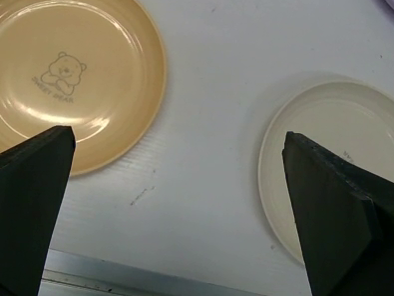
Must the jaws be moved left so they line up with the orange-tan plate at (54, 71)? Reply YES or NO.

YES

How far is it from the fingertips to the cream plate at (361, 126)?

33.9 cm

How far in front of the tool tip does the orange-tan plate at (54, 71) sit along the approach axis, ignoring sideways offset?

17.2 cm

